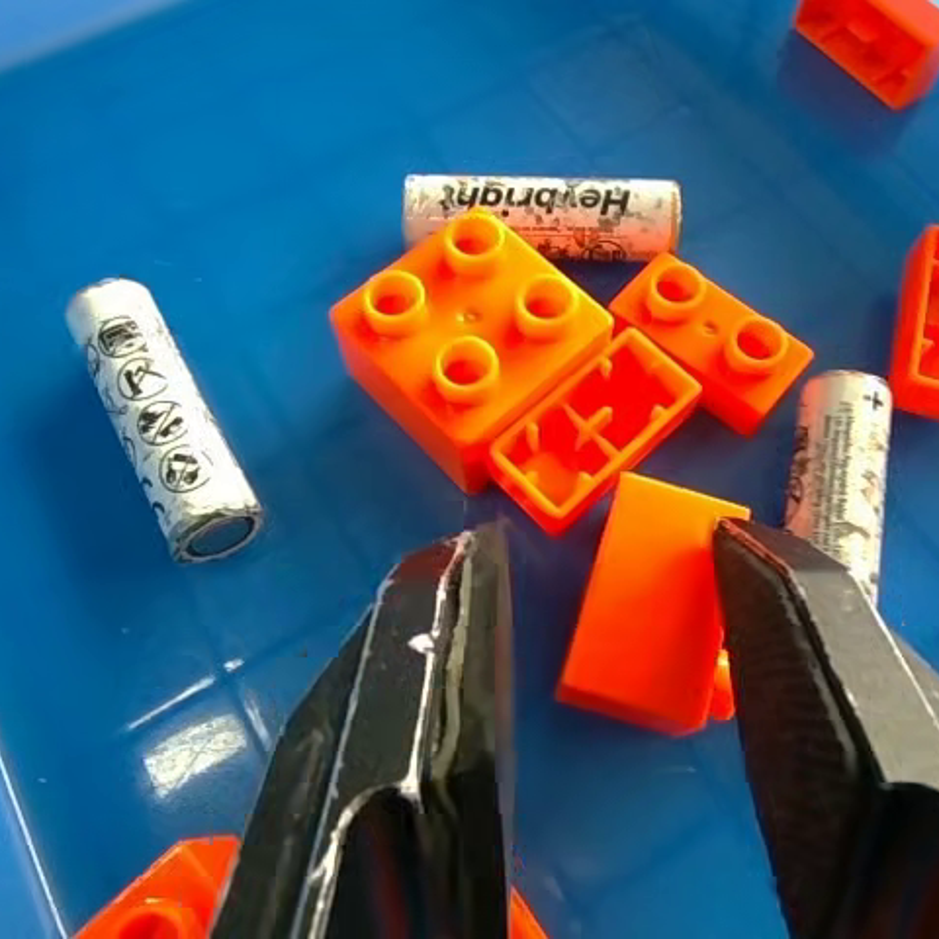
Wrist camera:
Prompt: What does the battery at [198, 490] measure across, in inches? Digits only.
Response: 0.5

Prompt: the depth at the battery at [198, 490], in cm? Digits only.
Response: 10.9

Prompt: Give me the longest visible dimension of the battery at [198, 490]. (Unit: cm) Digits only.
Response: 4.9

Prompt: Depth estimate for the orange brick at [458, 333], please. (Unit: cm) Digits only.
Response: 11.3

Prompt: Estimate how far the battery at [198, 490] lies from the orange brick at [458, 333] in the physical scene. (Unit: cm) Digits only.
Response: 4.3

